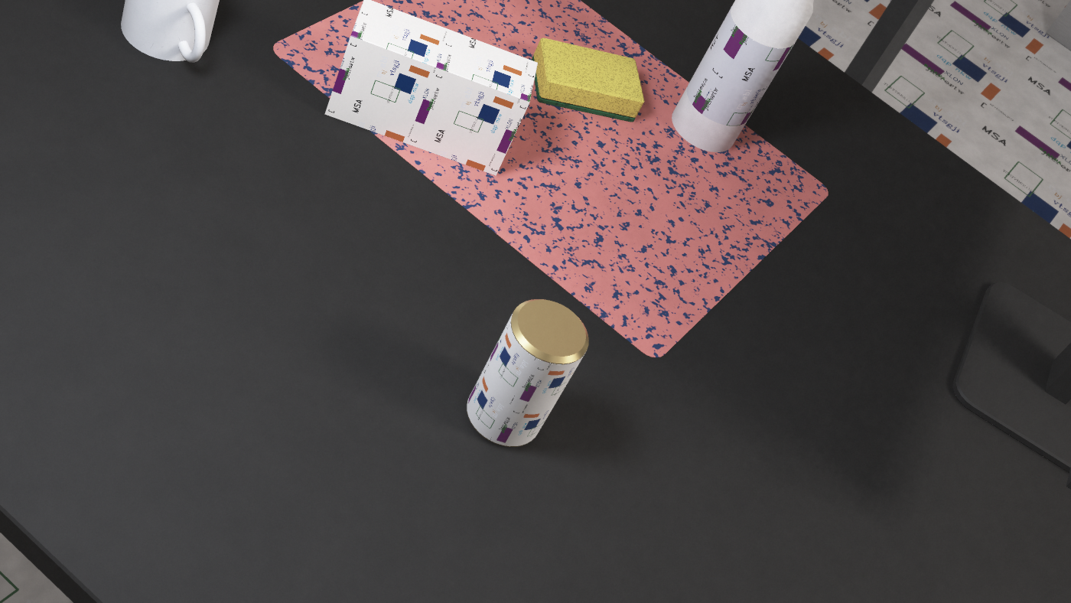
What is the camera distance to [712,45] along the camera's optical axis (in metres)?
1.522

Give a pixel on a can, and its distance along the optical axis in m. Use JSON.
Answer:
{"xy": [527, 372], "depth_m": 1.135}

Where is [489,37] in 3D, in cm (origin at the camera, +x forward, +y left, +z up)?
(157.5, 5.0, 28.8)

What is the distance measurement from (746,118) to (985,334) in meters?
0.342

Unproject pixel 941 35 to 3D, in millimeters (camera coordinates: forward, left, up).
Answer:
(3917, -1105, 724)

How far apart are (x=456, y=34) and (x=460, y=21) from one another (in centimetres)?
19.6

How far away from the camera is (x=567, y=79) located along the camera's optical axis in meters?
1.519

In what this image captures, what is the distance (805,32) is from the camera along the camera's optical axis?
367.9cm

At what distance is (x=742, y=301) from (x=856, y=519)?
0.255 metres

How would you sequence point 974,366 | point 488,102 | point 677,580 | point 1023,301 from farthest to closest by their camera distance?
point 1023,301
point 974,366
point 488,102
point 677,580

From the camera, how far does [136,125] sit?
130.2 centimetres

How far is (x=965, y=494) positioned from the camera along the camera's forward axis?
1.364m

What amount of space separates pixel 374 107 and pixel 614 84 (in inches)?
11.47

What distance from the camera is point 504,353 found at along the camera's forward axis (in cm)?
114.5

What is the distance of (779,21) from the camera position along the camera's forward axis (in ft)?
4.766

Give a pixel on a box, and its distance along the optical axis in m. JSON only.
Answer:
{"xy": [431, 87], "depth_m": 1.360}

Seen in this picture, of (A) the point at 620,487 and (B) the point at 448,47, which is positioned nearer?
(A) the point at 620,487

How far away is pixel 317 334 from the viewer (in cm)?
121.5

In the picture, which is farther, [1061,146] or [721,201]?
[1061,146]
